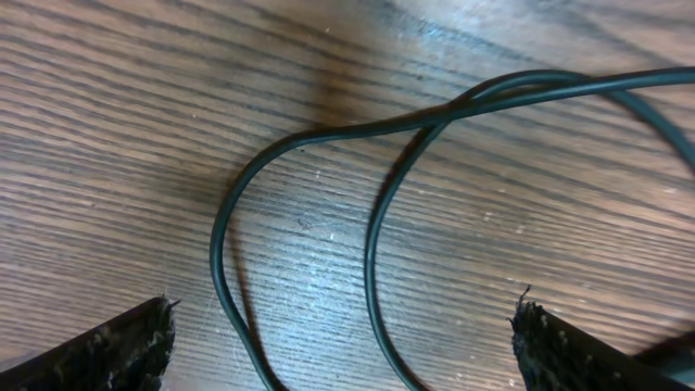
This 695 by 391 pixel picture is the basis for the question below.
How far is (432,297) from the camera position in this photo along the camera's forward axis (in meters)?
0.131

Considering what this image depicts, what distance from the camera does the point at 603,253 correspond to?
0.123 metres

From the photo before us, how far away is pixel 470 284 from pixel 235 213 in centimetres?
8.8

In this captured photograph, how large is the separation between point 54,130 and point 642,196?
194 mm

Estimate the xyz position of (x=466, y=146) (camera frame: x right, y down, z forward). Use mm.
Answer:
(37, -16, 112)

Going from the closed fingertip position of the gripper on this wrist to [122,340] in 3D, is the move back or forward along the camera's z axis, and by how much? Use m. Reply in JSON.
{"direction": "back", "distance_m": 0.021}

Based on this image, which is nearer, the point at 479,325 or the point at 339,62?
the point at 339,62

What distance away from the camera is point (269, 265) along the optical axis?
128 millimetres

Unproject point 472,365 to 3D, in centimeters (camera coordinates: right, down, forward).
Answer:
(5.0, 6.8, 14.1)

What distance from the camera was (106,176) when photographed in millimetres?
118

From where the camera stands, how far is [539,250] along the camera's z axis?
4.85 inches

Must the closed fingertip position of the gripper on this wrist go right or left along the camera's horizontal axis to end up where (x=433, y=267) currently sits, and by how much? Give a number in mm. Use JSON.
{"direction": "right", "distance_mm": 32}

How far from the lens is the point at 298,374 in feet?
0.476

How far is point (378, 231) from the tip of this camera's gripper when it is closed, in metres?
0.035

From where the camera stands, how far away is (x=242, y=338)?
5.34 inches

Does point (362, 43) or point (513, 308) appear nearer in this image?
point (362, 43)

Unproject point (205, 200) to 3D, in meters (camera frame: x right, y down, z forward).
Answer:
(-0.049, 0.001, 0.120)

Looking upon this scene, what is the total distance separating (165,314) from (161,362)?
1.2 centimetres

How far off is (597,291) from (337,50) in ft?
0.411

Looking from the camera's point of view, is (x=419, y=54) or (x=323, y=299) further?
(x=323, y=299)

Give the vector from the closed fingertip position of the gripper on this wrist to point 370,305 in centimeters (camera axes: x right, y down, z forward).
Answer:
(0.9, 0.7, 3.5)

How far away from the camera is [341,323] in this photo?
0.136 metres

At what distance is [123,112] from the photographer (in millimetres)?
111

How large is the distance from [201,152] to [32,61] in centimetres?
5.6

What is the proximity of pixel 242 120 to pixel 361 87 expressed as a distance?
0.126ft
